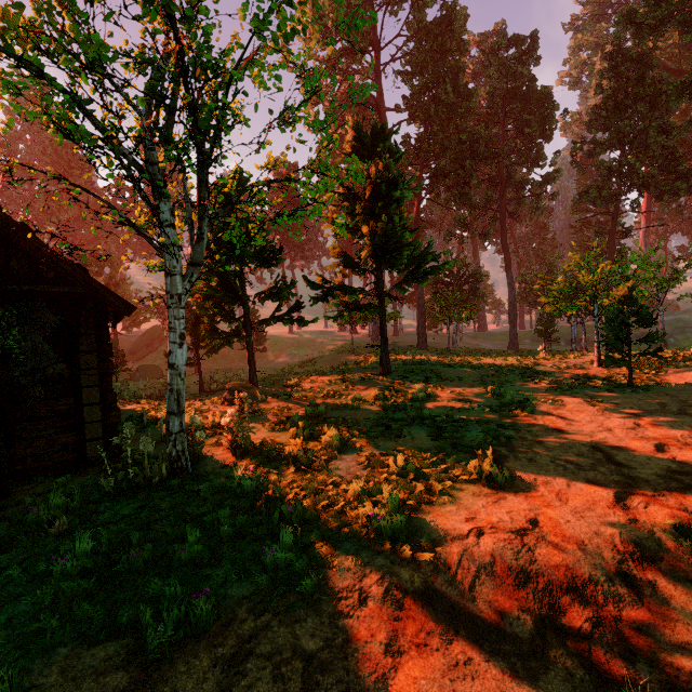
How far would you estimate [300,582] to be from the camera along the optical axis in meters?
3.82

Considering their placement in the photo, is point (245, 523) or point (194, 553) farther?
point (245, 523)

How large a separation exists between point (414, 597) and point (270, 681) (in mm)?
1590

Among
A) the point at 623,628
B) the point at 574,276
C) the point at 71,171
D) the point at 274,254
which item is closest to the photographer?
the point at 623,628

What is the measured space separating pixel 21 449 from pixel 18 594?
13.6 ft

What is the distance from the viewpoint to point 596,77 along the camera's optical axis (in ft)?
160

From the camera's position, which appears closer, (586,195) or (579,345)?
(586,195)

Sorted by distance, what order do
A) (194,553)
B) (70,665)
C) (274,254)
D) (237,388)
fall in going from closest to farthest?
(70,665)
(194,553)
(237,388)
(274,254)

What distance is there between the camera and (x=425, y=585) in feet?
12.6

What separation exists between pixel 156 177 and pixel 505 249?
32.6 metres

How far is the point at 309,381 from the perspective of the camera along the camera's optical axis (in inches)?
611

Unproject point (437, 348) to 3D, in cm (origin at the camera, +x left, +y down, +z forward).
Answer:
(-890, 26, 3369)

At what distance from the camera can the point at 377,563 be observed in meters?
4.07

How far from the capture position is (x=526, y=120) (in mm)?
31203

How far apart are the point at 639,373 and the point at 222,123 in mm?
17125

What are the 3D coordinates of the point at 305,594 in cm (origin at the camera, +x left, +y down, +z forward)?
(43, 263, 367)

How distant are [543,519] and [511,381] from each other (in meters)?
9.70

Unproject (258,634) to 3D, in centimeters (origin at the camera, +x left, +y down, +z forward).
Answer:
(81, 269, 323)

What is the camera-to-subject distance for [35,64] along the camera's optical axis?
555 cm

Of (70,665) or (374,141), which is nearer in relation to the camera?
(70,665)

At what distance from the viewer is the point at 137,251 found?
58000 millimetres

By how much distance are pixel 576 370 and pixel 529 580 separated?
1430cm

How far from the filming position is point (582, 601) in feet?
12.3
